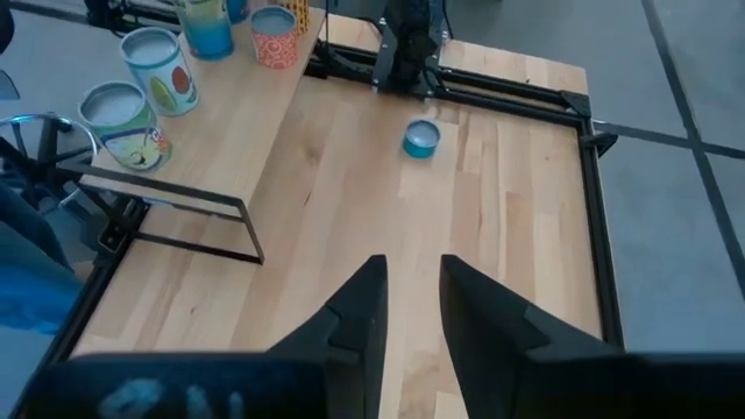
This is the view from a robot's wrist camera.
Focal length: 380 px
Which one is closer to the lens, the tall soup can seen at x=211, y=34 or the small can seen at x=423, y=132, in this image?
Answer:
tall soup can
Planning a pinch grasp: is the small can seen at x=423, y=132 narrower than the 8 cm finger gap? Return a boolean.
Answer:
true
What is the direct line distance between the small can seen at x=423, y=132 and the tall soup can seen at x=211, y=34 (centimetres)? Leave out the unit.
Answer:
37.1
